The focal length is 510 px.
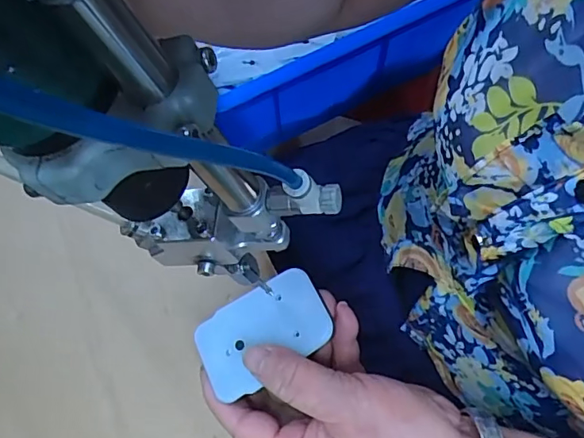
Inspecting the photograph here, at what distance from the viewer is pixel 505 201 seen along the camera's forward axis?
24.7cm

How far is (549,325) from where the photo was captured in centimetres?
23.4

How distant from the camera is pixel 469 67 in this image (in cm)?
26.3

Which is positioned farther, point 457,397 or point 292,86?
point 292,86

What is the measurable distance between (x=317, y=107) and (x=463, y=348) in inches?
14.86

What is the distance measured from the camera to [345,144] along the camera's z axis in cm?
58.3

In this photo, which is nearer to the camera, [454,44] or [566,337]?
[566,337]

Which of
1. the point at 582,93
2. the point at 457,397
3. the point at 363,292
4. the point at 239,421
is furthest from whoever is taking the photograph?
the point at 363,292

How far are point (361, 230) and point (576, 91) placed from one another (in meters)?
0.300

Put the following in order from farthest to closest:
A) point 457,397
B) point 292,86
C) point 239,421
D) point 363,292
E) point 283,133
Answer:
point 283,133 → point 292,86 → point 363,292 → point 457,397 → point 239,421

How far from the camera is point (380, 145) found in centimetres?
52.3

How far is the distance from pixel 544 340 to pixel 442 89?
0.470 feet

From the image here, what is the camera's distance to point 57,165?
4.60 inches

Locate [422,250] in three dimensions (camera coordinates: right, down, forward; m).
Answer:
(0.093, 0.022, 0.365)

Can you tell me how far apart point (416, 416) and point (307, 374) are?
5.0 centimetres

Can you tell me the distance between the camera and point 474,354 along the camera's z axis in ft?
1.125

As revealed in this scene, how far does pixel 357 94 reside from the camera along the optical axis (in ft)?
2.121

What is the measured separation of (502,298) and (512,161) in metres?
0.077

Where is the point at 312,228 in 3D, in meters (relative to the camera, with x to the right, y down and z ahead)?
(0.022, 0.010, 0.566)

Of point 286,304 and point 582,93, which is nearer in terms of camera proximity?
point 582,93

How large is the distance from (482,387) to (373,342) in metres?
0.143

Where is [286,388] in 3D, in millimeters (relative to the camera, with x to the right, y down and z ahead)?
(-2, 76, 229)

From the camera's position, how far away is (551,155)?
22.9cm
